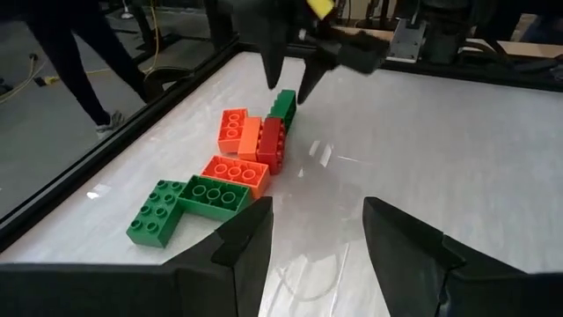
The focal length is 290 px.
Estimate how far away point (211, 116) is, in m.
0.41
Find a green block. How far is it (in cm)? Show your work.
Pixel: (153, 224)
Edge pixels: (143, 244), (177, 181)
Apparent span = √((177 - 143)² + (244 - 181)²) = 72 px
True span ≈ 6.5 cm
Distance = focal length × true span / apparent span = 290 × 6.5 / 72 = 26.2 cm
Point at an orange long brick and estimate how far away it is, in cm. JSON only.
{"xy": [252, 121], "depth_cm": 33.4}
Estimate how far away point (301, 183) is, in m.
0.31
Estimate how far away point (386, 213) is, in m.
0.09
